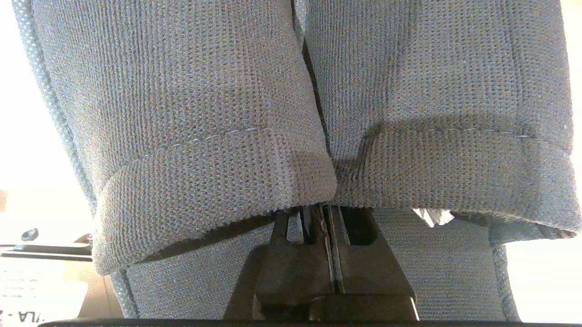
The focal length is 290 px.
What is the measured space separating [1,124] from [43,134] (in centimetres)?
9.8

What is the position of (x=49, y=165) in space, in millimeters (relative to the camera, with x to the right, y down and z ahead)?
(-520, 0, 619)

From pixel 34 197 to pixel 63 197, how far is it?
0.199 feet

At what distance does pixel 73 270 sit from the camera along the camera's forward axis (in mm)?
372

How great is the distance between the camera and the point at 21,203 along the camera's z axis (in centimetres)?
61.5

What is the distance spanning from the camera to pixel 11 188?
2.021 ft

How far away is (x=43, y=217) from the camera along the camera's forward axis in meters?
0.614

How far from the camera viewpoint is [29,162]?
61.7 cm

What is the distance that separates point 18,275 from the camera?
1.192 ft

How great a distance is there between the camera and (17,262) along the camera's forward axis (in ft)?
1.195

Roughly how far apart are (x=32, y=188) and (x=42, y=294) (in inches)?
14.37

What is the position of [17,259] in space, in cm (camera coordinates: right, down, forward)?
(-34.7, 11.8, 36.5)

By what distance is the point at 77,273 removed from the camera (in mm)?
372

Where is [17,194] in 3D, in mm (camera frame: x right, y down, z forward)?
(-583, 62, 616)

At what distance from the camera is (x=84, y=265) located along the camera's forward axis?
0.374m
